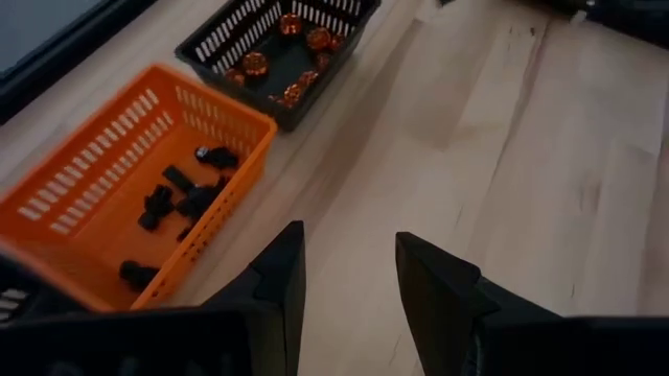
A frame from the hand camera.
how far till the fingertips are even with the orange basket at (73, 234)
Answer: I'd say 4.7 in.
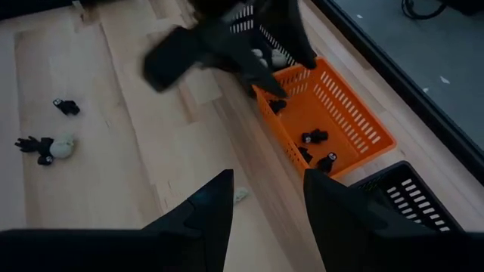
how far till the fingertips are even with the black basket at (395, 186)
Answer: I'd say 6.1 in.
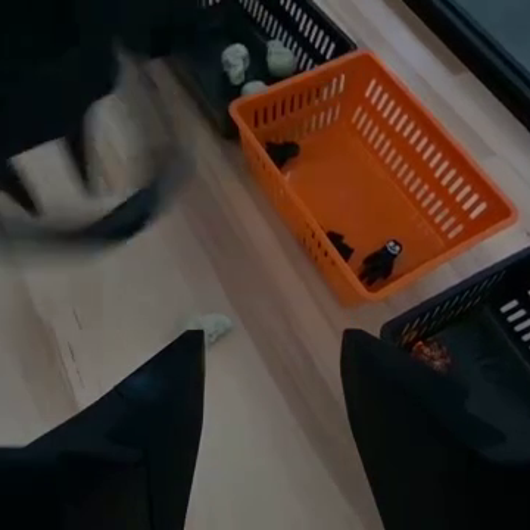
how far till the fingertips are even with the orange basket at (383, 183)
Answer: I'd say 10.0 in.
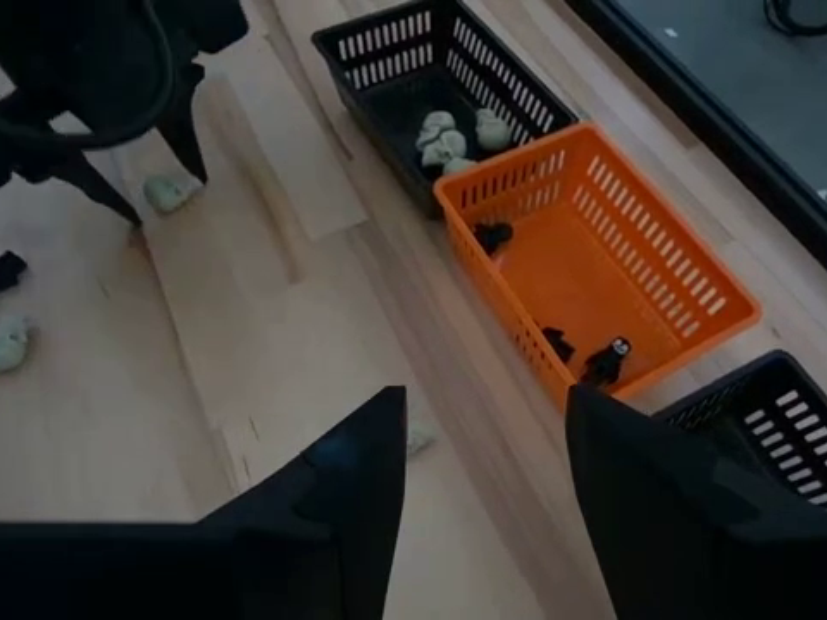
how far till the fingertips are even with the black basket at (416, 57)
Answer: I'd say 14.6 in.
